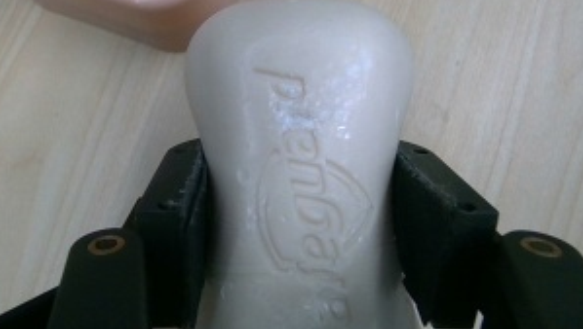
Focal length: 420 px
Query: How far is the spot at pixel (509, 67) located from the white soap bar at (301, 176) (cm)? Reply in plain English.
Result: Looks like 12.3 centimetres.
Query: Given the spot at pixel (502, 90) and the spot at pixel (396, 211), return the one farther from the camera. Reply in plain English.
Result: The spot at pixel (502, 90) is farther.
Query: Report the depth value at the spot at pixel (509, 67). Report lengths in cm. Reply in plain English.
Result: 15.9 centimetres from the camera.
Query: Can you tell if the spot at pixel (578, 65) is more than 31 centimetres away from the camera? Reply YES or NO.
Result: NO
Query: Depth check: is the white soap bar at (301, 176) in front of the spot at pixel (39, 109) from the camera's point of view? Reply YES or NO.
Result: YES
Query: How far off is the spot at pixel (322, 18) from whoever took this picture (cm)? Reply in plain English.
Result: Around 7.7 centimetres.
